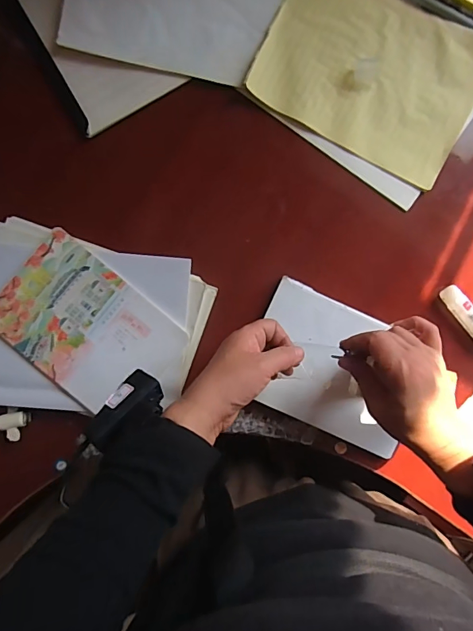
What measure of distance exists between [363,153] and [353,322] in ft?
0.67

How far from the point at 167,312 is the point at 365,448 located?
0.29m

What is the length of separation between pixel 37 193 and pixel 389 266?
430 mm

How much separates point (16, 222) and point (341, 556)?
482 mm

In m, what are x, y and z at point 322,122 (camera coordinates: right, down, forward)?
(0.104, -0.232, 0.481)

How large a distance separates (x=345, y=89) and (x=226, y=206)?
20.0 centimetres

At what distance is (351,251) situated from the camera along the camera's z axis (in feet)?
1.60

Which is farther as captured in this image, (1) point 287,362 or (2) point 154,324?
(2) point 154,324

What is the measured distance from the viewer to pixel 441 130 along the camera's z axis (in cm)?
48.0

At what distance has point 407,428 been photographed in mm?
346

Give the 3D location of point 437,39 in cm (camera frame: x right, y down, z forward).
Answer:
(23.9, -32.9, 47.0)

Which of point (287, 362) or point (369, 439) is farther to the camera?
point (369, 439)

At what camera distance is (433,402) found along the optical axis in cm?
34.0

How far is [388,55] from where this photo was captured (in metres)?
0.48

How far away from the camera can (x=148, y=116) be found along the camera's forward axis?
48.5 centimetres

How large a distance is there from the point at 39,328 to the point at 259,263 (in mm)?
267

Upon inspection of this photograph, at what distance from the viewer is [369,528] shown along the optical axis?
317 millimetres

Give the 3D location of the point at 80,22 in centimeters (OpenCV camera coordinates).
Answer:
(-17.9, -33.8, 47.5)

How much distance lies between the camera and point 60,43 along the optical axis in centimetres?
47.5

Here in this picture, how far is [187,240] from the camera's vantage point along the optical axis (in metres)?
0.50

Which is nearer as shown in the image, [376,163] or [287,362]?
[287,362]
